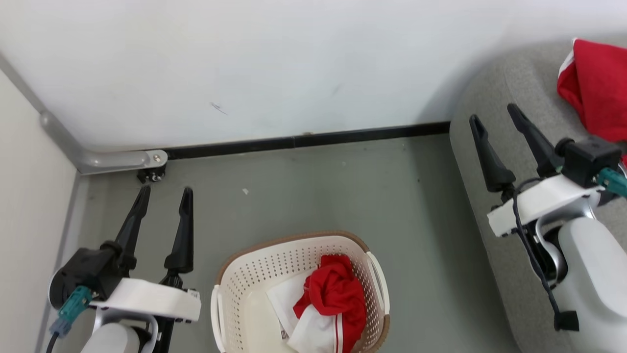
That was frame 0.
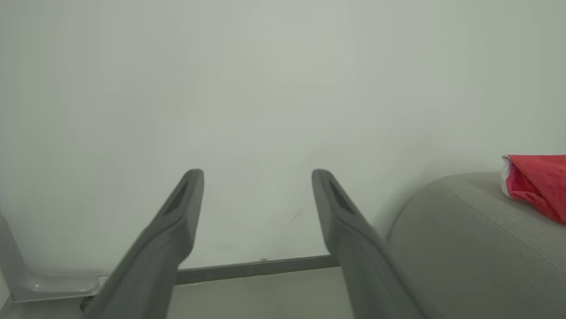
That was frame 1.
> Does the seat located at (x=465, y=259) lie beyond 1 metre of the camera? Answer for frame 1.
nope
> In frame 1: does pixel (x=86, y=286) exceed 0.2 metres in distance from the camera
yep
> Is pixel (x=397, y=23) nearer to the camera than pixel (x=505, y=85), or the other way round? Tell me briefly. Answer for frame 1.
Of pixel (x=505, y=85) and pixel (x=397, y=23), the camera is closer to pixel (x=397, y=23).
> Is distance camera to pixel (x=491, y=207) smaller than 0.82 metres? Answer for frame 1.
yep
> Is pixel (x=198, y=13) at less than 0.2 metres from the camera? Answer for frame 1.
nope
